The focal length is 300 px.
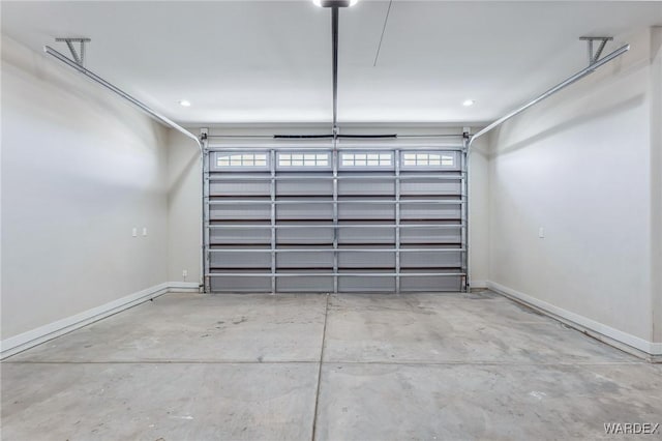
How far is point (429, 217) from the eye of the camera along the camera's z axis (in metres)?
5.57

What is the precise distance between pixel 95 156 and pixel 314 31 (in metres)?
3.28

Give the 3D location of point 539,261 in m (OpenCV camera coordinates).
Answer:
(2.97, 0.58, 4.26)

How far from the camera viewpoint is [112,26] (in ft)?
8.84

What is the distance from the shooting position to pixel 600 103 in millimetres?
3242

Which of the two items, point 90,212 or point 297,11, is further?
point 90,212

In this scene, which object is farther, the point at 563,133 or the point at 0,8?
the point at 563,133

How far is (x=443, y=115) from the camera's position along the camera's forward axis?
503cm

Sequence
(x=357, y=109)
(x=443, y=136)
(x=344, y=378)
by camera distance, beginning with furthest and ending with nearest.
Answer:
1. (x=443, y=136)
2. (x=357, y=109)
3. (x=344, y=378)

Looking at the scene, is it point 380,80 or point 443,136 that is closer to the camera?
point 380,80

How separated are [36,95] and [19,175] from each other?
2.93ft

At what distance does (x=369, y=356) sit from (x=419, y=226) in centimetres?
318

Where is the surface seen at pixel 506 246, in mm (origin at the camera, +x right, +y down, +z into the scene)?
(2988, 450, 5098)

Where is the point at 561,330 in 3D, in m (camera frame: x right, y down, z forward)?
(2.71, 1.30, 3.52)

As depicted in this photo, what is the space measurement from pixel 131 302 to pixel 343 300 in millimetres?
3287

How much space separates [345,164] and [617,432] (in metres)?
4.71

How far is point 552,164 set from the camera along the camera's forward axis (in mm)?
3977

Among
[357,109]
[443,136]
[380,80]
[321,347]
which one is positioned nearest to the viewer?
[321,347]

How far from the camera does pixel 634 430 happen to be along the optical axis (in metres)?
1.86

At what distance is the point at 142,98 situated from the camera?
4.32m

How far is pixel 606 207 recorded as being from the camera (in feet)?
10.4

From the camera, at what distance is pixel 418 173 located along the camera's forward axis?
5.58 m

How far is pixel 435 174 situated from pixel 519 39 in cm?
283
